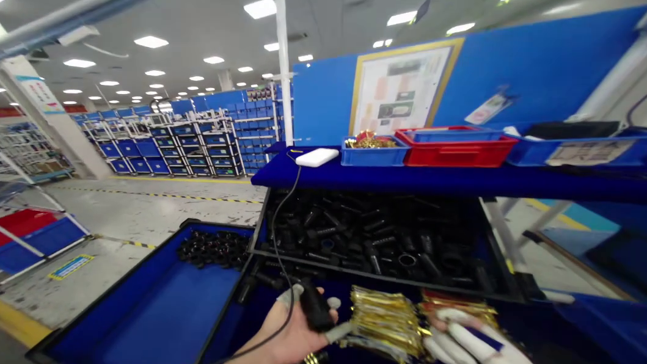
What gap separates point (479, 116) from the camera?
0.74 metres

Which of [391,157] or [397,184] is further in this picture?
[397,184]

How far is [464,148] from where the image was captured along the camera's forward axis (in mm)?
516

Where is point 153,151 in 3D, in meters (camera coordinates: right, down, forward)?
(-3.820, -0.977, 3.485)

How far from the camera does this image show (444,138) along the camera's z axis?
521mm

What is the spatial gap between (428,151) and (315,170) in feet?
1.03

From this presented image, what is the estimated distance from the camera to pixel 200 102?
4434 mm

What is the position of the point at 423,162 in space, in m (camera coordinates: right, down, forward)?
(0.223, -0.058, 0.550)

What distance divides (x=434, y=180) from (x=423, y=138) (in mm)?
218

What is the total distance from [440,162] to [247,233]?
71.7cm

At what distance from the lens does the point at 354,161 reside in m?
0.54

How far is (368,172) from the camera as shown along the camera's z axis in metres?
0.70

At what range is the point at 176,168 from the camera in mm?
3711

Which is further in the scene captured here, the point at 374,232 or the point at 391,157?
the point at 374,232

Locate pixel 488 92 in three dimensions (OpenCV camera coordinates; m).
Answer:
(0.426, -0.325, 0.701)

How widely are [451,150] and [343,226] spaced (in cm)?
35.6

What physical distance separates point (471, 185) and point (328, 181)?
37.8 cm

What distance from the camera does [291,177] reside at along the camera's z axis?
679 mm

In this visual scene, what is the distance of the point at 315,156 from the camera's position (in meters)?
0.56

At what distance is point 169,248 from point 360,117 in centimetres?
100.1
